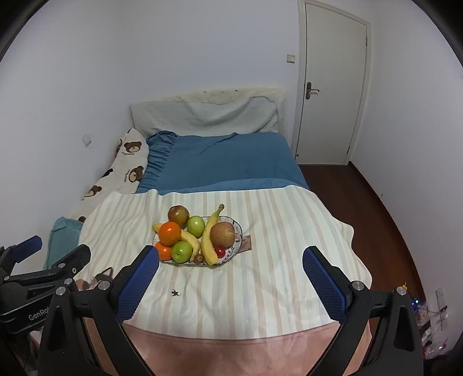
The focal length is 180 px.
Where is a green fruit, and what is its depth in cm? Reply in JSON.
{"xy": [195, 226], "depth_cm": 48.1}
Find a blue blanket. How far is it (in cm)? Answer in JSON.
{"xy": [254, 161], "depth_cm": 127.4}
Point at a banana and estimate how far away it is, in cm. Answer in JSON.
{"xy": [208, 251], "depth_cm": 42.1}
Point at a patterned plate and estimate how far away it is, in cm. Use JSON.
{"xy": [232, 251], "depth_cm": 44.4}
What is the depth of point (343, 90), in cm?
133.9
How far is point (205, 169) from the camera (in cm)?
124.7
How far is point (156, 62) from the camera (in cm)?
119.0
